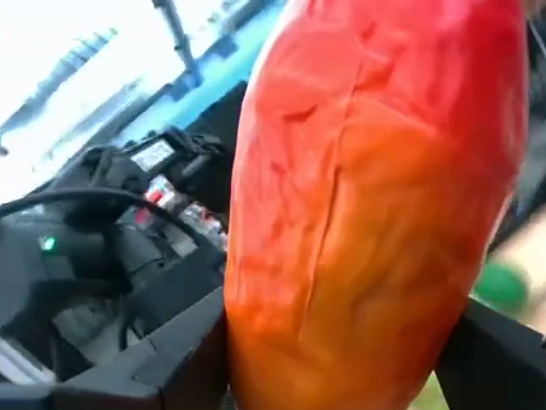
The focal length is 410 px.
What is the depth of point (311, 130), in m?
0.07
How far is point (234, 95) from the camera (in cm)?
464.0
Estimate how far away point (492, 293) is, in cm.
52.0
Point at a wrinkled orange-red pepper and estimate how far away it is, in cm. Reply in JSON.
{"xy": [385, 114], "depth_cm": 6.4}
